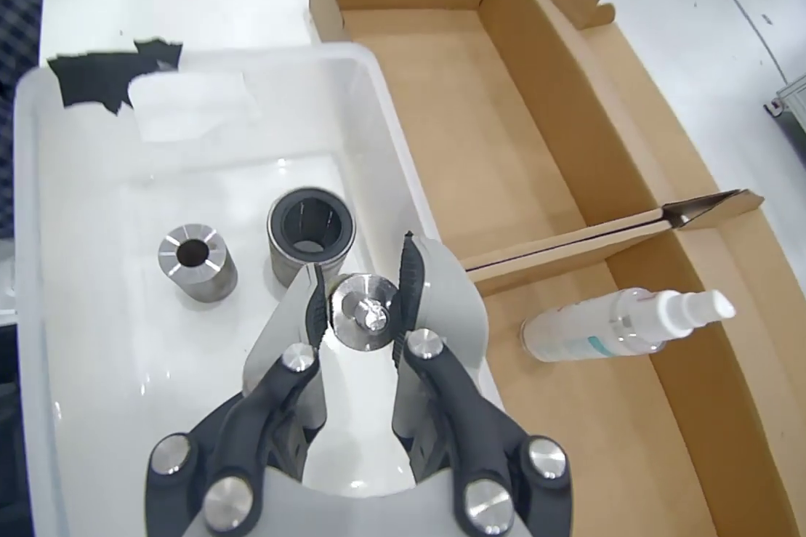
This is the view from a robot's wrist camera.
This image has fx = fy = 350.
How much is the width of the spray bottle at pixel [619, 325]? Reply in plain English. My estimate is 4.0 cm.
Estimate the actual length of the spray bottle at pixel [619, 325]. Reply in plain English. Approximately 13.9 cm.
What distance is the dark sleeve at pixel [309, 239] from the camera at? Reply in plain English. 24.1 cm.
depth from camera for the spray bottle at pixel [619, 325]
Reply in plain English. I'd say 19.6 cm.
